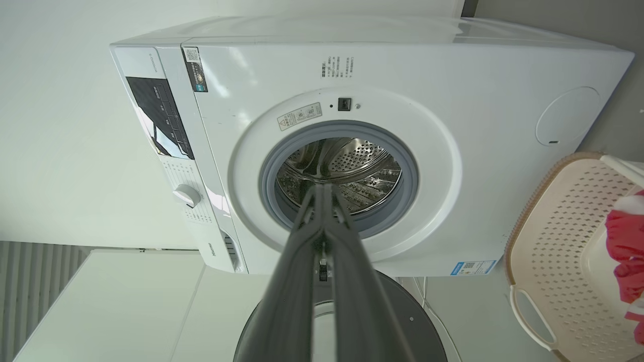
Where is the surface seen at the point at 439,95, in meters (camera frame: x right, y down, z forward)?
(0.193, -0.136, 0.395)

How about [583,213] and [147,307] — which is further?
[147,307]

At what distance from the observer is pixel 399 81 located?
15.01 inches

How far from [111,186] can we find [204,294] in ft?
2.536

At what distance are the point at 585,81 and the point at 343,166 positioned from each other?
0.650 meters

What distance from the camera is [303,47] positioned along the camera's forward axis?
0.354m

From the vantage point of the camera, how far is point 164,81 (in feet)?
1.288

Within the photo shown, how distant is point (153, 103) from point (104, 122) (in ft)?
3.171

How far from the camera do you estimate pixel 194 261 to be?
1.550 m

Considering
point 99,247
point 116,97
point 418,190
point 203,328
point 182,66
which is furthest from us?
point 99,247

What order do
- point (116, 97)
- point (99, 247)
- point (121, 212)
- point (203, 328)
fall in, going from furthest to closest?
1. point (99, 247)
2. point (121, 212)
3. point (203, 328)
4. point (116, 97)

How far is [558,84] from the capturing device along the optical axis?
15.03 inches

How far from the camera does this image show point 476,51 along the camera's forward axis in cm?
35.4

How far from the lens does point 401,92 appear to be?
39.2cm

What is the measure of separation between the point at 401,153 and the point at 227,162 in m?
0.337

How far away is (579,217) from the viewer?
0.431 m

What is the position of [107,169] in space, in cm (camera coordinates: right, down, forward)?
(-108.8, -5.4, 125.2)

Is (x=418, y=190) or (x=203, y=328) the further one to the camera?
(x=203, y=328)

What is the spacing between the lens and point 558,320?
40.9 cm

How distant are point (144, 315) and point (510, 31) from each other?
71.69 inches

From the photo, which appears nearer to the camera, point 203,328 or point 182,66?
point 182,66

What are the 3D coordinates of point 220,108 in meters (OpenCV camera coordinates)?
(-0.166, -0.119, 0.414)

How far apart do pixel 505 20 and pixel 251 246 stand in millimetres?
930
